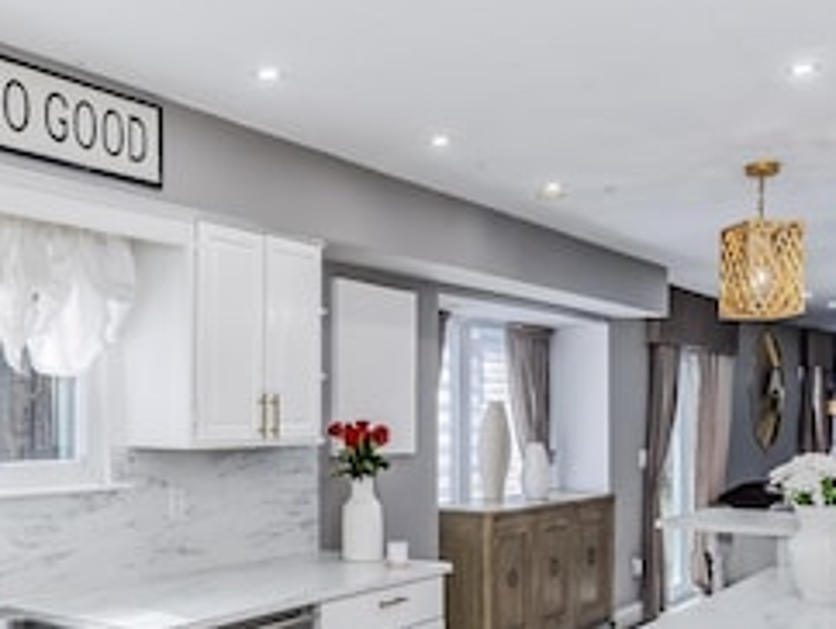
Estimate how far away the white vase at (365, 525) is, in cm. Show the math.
Endpoints: (363, 477), (363, 563)
True size ≈ 34.4 cm
Apparent size = 563 − 477 = 86 px
Focal length ≈ 1030 px
Depth = focal length × true size ÷ apparent size = 1030 × 34.4 ÷ 86 = 412.0 cm
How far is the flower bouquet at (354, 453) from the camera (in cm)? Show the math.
Endpoints: (326, 433), (390, 433)
True size ≈ 25.5 cm
Apparent size = 390 − 326 = 64 px
Depth = focal length × true size ÷ apparent size = 1030 × 25.5 ÷ 64 = 410.4 cm
